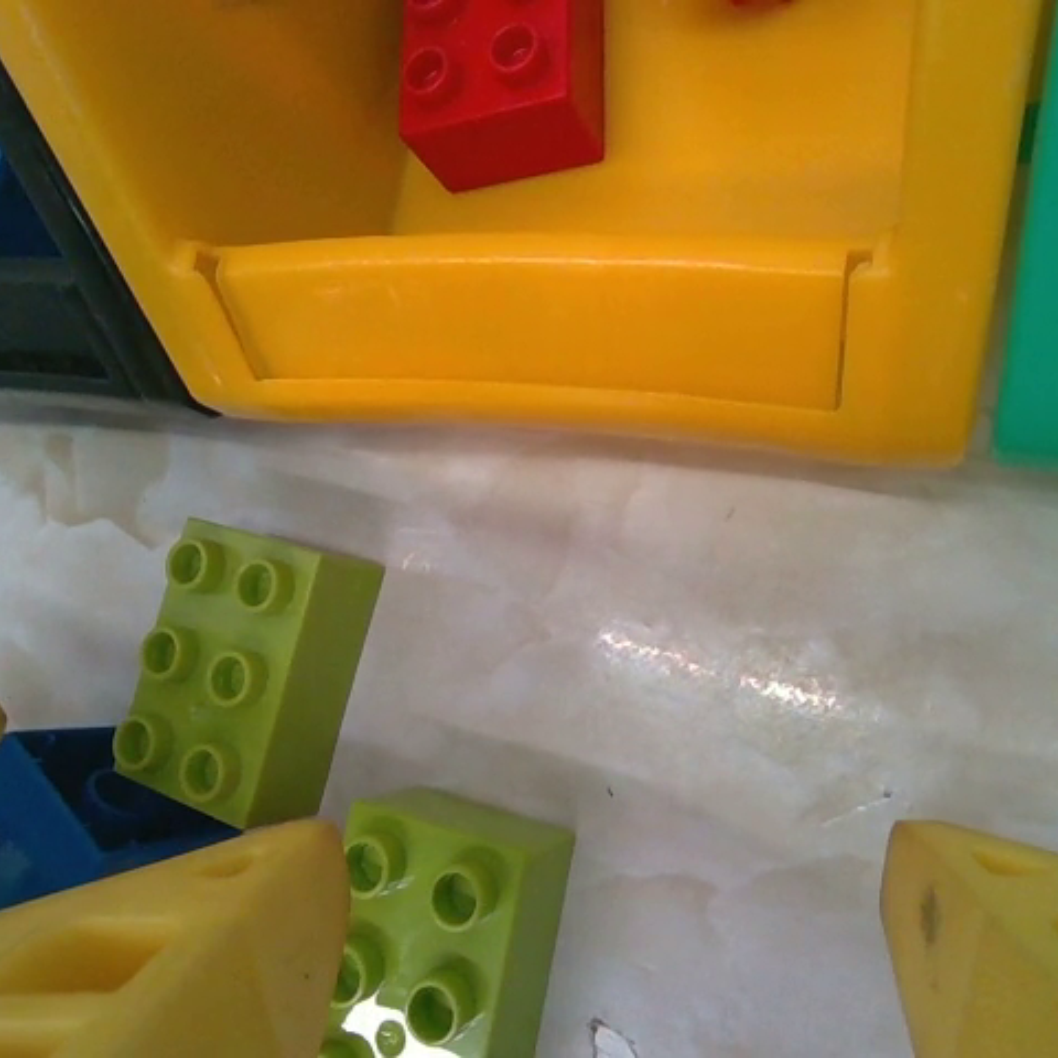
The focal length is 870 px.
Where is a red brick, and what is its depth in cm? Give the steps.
Position in the image: (503, 76)
Edges: (400, 95), (602, 95)
Span in pixels = 602 − 400 = 202 px
Physical span ≈ 3.5 cm
Distance from the camera = focal length × physical span / span in pixels = 870 × 3.5 / 202 = 15.1 cm
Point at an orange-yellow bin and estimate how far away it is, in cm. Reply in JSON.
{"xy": [569, 331], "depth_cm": 11.4}
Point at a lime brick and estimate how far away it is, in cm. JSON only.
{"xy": [437, 913], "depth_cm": 12.5}
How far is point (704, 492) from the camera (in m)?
0.14
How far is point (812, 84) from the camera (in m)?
0.15
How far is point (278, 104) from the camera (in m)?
0.14
